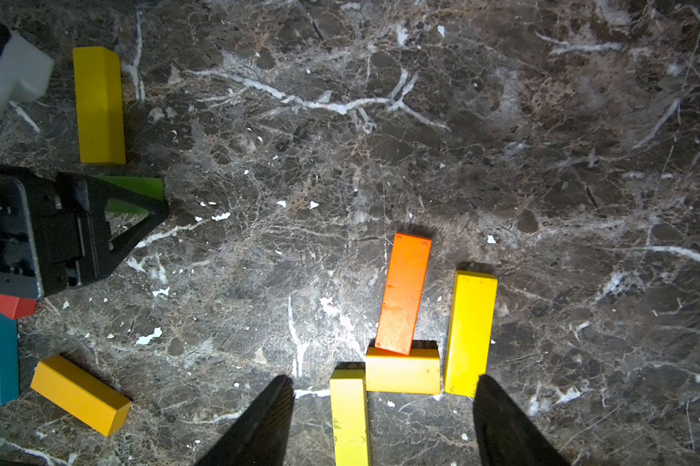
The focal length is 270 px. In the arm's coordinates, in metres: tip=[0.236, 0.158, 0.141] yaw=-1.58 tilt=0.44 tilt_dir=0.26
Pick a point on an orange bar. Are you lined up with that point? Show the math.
Orange bar: at (409, 257)
Where the gripper would land: (400, 292)
Gap right in the picture: about 0.007 m
Gap up in the picture: about 0.026 m
Picture right, in the arm's axes = (cos(yaw), sin(yaw)) = (cos(-1.58), sin(-1.58)) = (-0.009, -1.000)
Picture up, in the arm's axes = (-sin(yaw), cos(yaw)) = (1.000, -0.009)
Move = gap right * picture right + gap up * picture up = 0.007 * (-0.009, -1.000) + 0.026 * (1.000, -0.009) = (0.026, -0.007) m
Goal = tip + move = (0.236, 0.158) + (0.026, -0.007) = (0.262, 0.151) m
Distance to move = sqrt(0.026^2 + (-0.007)^2) = 0.027 m
Lined up (within 0.02 m)? 0.027 >= 0.02, so no
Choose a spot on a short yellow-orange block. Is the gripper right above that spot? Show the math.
Short yellow-orange block: at (396, 373)
Where the gripper would land: (400, 292)
Gap right in the picture: about -0.002 m
Gap up in the picture: about -0.062 m
Picture right, in the arm's axes = (cos(yaw), sin(yaw)) = (cos(-1.58), sin(-1.58)) = (-0.009, -1.000)
Picture up, in the arm's axes = (-sin(yaw), cos(yaw)) = (1.000, -0.009)
Move = gap right * picture right + gap up * picture up = -0.002 * (-0.009, -1.000) + (-0.062) * (1.000, -0.009) = (-0.062, 0.003) m
Goal = tip + move = (0.236, 0.158) + (-0.062, 0.003) = (0.174, 0.161) m
Distance to move = sqrt((-0.062)^2 + 0.003^2) = 0.062 m
Lined up (within 0.02 m)? 0.062 >= 0.02, so no
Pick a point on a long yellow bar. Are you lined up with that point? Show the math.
Long yellow bar: at (348, 380)
Where the gripper would land: (400, 292)
Gap right in the picture: about -0.042 m
Gap up in the picture: about -0.071 m
Picture right, in the arm's axes = (cos(yaw), sin(yaw)) = (cos(-1.58), sin(-1.58)) = (-0.009, -1.000)
Picture up, in the arm's axes = (-sin(yaw), cos(yaw)) = (1.000, -0.009)
Move = gap right * picture right + gap up * picture up = -0.042 * (-0.009, -1.000) + (-0.071) * (1.000, -0.009) = (-0.071, 0.043) m
Goal = tip + move = (0.236, 0.158) + (-0.071, 0.043) = (0.165, 0.201) m
Distance to move = sqrt((-0.071)^2 + 0.043^2) = 0.083 m
Lined up (within 0.02 m)? 0.083 >= 0.02, so no
